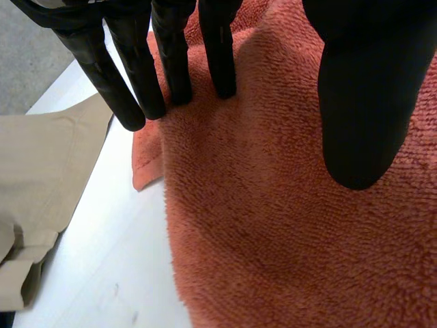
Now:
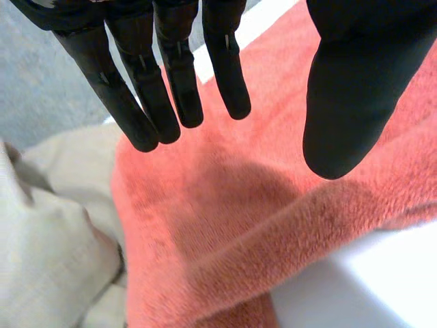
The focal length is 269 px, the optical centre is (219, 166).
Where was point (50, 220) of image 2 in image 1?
out of view
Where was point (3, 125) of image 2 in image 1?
out of view
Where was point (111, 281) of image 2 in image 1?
[6, 259]
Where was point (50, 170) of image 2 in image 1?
out of view
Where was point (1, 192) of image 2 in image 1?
out of view
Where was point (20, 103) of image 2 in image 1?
out of view
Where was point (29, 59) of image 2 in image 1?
out of view
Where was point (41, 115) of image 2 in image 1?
out of view
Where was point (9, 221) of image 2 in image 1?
out of view
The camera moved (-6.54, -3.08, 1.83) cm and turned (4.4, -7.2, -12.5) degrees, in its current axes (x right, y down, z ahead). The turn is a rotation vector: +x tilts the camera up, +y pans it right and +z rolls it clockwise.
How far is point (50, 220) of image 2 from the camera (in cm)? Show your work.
In image 1: out of view, so can't triangulate
Depth: about 16.6 cm
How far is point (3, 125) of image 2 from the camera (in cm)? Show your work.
In image 1: out of view, so can't triangulate
Depth: about 52.4 cm
